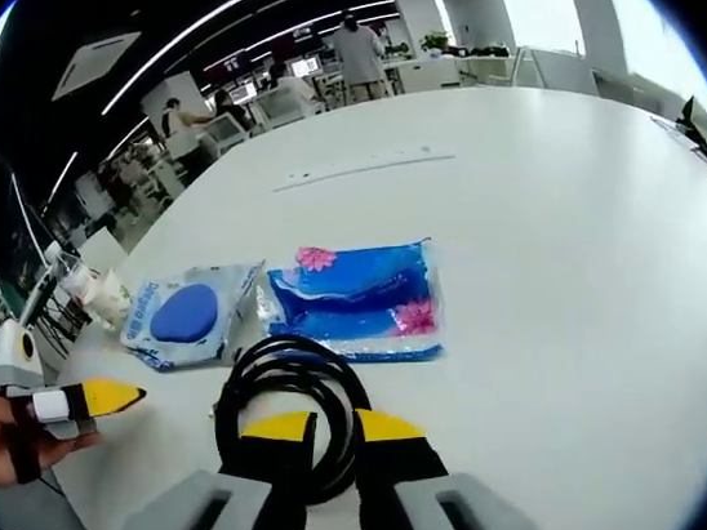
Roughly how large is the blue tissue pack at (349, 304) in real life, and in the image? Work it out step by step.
True size ≈ 13.4 cm
Edges: (259, 310), (438, 299)
Apparent size = √((438 - 259)² + (310 - 299)²) = 179 px
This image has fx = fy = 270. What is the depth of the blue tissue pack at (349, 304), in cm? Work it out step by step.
Distance from the camera = focal length · true size / apparent size = 270 · 13.4 / 179 = 20.2 cm
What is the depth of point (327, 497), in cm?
11.5
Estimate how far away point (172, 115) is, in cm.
235.6
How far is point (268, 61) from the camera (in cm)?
245.8
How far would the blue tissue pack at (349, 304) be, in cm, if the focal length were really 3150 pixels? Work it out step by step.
Distance from the camera = focal length · true size / apparent size = 3150 · 13.4 / 179 = 235.8 cm
